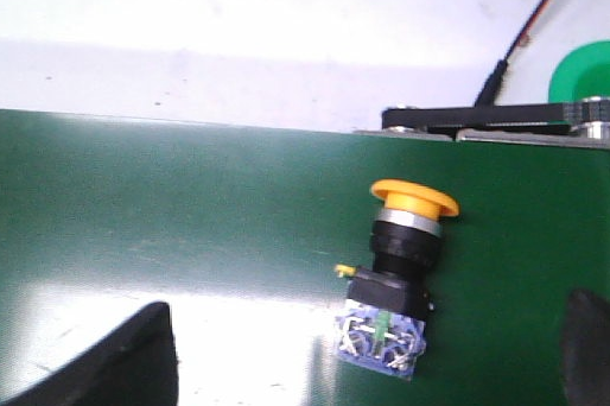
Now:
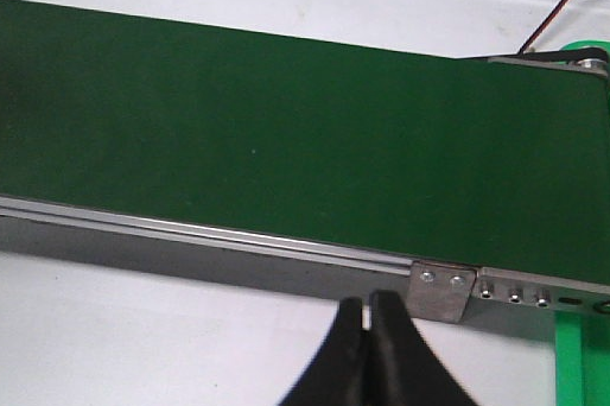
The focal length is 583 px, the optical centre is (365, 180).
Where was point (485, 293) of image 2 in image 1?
out of view
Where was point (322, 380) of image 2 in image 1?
on the gripper
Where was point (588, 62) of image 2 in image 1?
[597, 126]
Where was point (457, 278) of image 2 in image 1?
out of view
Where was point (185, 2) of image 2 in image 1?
[56, 3]
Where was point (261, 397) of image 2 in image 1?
out of view
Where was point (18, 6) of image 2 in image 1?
out of view
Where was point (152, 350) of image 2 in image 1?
out of view
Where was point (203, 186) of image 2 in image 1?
hidden
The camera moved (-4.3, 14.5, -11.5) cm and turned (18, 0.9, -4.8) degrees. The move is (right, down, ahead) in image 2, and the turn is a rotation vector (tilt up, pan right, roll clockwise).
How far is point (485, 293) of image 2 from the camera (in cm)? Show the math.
Same point in image 1: out of view, so can't triangulate
Depth by eye ≈ 29.9 cm
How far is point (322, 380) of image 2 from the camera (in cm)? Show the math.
Same point in image 1: it moves with the camera, so can't triangulate
Depth by eye ≈ 8.1 cm
